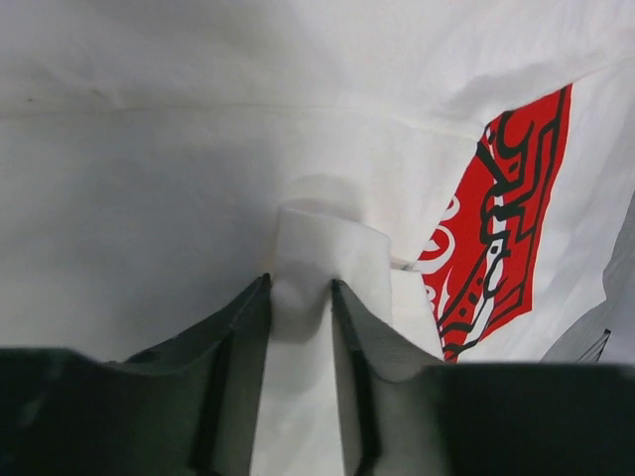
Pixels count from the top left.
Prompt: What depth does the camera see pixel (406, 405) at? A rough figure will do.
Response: 2 in

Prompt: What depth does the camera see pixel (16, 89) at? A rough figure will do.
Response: 4 in

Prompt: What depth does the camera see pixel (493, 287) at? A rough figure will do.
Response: 12 in

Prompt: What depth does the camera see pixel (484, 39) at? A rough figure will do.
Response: 7 in

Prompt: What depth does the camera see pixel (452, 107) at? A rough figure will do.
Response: 7 in

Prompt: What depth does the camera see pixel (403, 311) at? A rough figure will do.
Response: 8 in

